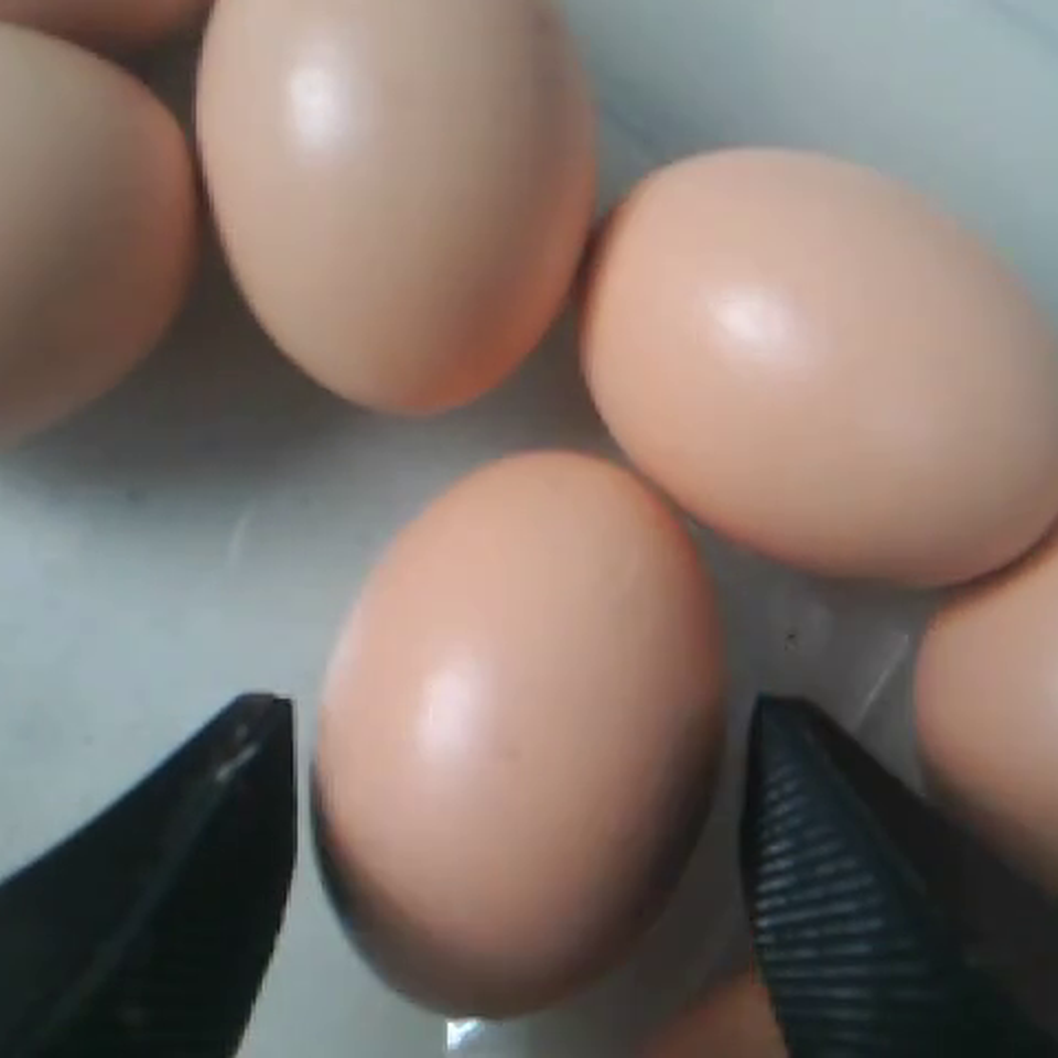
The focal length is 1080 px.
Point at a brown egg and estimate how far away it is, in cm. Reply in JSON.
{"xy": [834, 375], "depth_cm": 10.6}
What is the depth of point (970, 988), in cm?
6.7
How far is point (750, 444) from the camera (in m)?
0.106
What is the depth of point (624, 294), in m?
0.116
